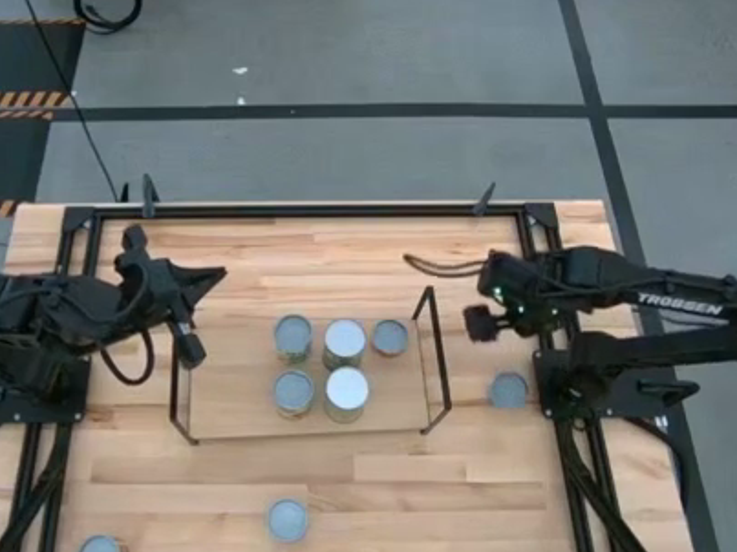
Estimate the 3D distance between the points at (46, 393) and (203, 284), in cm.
38.9
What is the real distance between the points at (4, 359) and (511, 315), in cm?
76.6
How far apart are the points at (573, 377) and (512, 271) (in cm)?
25.8
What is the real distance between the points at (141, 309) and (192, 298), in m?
0.07
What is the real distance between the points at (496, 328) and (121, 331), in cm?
56.1
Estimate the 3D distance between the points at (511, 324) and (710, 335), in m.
0.26
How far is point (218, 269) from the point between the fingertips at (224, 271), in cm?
1.0
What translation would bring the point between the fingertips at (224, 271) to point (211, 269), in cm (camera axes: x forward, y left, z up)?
-1.3, 1.4, 0.2
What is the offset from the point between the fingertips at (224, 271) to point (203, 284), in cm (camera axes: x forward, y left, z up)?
-2.6, 2.1, -1.7
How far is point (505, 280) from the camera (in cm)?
79.5
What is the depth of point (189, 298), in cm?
68.1
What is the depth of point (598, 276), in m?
0.73
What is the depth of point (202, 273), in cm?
71.4
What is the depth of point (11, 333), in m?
0.60
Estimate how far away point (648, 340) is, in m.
0.85
